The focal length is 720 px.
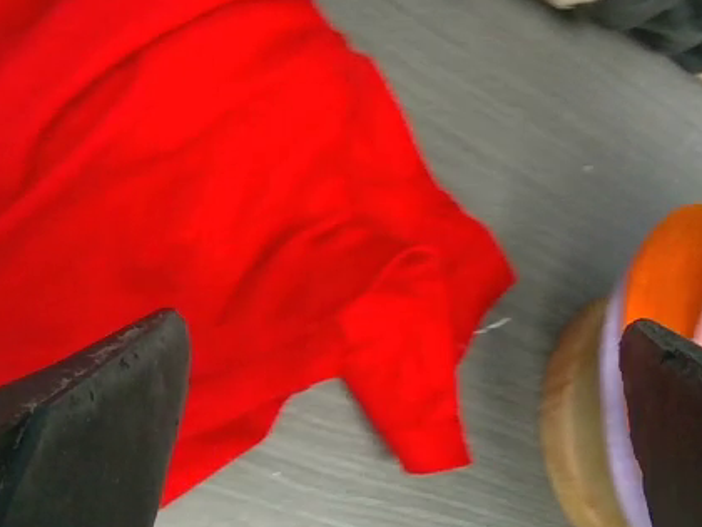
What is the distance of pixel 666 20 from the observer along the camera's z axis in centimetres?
41.2

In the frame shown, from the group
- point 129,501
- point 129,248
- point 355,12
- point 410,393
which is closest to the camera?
point 129,501

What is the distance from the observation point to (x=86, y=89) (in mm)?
234

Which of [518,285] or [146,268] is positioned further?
[518,285]

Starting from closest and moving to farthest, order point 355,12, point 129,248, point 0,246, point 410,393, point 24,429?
point 24,429 < point 0,246 < point 129,248 < point 410,393 < point 355,12

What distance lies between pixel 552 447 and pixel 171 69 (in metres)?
0.259

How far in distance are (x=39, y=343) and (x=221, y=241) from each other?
0.068 m

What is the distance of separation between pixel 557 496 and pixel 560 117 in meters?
0.214

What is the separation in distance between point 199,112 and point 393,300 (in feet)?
0.348

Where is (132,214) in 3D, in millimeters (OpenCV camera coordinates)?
(-73, -17, 252)

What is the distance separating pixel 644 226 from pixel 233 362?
0.287 m

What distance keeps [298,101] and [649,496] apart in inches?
7.48

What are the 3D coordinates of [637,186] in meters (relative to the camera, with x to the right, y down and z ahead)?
(0.180, -0.048, 0.439)

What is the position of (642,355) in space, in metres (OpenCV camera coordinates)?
(0.054, 0.017, 0.129)

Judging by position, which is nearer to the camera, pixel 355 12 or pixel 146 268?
pixel 146 268

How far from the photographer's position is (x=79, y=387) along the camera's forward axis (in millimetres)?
105

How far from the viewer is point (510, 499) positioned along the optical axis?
356 millimetres

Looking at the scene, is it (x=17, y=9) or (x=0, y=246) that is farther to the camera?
(x=17, y=9)

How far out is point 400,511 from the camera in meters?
0.329

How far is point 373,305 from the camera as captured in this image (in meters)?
0.295

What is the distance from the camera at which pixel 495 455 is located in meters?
0.357

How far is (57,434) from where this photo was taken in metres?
0.098

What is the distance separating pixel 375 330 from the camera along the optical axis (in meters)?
0.305
